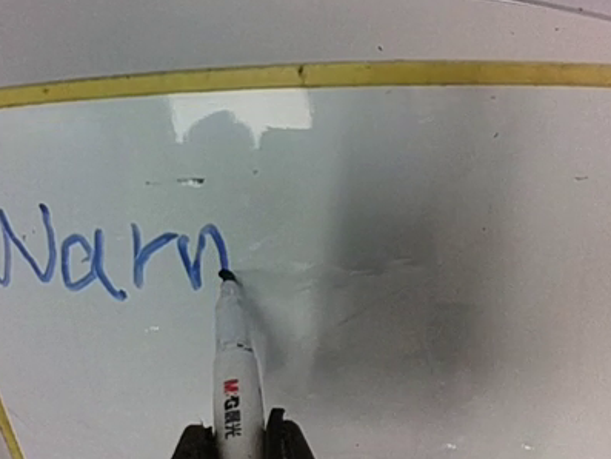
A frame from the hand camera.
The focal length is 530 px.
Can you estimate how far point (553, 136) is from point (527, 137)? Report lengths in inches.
0.3 in.
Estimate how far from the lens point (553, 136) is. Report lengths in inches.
4.9 in.
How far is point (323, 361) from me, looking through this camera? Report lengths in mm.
153 mm.
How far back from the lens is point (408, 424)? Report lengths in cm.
16.1 cm.
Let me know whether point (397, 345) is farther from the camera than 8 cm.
Yep.
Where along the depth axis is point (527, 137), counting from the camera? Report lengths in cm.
12.5 cm.
